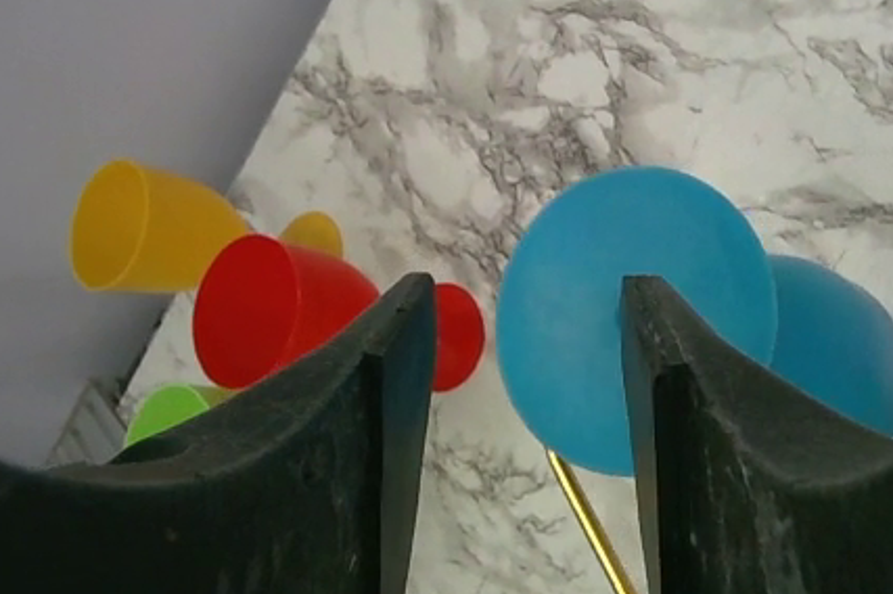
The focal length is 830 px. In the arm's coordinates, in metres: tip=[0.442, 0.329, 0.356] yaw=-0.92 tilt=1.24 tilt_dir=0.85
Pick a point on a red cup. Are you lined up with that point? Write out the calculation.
Red cup: pixel (272, 302)
Where the gripper would land if lowered straight down: (868, 387)
Error right in the picture ≈ -0.302 m
Error up in the picture ≈ 0.055 m
Picture right, in the arm's axes = (cos(yaw), sin(yaw)) = (cos(-0.92), sin(-0.92)) = (0.606, -0.796)
Picture up, in the arm's axes = (-sin(yaw), cos(yaw)) = (0.796, 0.606)
Move = error right * picture right + error up * picture up = -0.302 * (0.606, -0.796) + 0.055 * (0.796, 0.606) = (-0.139, 0.274) m
Target = tip + move = (0.442, 0.329) + (-0.139, 0.274) = (0.303, 0.603) m
Distance to move = sqrt((-0.139)^2 + 0.274^2) = 0.307 m
Lined up (within 0.02 m)? 0.307 >= 0.02, so no
